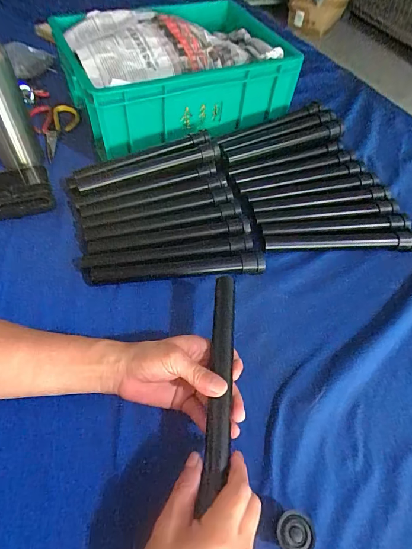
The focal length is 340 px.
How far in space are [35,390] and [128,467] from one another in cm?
13.1

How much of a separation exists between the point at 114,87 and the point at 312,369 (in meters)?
0.484

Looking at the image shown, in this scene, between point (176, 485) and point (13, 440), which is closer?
point (176, 485)

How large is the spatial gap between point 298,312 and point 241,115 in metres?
0.428

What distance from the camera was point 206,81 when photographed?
0.572 metres

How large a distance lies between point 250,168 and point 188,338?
368 mm

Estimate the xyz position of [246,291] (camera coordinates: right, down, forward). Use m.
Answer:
(0.058, 0.025, 0.489)

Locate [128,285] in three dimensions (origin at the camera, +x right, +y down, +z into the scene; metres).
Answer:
(-0.110, 0.015, 0.487)

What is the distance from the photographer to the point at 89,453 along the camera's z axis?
374 millimetres

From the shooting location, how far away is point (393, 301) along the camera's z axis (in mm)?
489

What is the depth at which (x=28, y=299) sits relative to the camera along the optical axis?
19.63 inches

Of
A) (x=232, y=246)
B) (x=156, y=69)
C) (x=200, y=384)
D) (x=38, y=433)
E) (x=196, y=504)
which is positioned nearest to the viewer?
(x=196, y=504)

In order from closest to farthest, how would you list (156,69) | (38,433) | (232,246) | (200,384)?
(200,384), (38,433), (232,246), (156,69)

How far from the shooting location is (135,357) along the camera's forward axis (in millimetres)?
356

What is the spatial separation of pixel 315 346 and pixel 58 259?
15.20 inches

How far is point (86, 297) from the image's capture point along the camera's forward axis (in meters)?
0.499

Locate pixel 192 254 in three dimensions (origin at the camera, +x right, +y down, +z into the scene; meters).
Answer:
(-0.019, -0.029, 0.504)

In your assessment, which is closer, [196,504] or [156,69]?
[196,504]

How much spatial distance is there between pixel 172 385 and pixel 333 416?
0.188 m

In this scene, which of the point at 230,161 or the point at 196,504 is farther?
the point at 230,161

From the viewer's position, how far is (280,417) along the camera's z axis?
386 mm

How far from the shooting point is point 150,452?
1.233 feet

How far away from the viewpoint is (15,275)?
1.671 ft
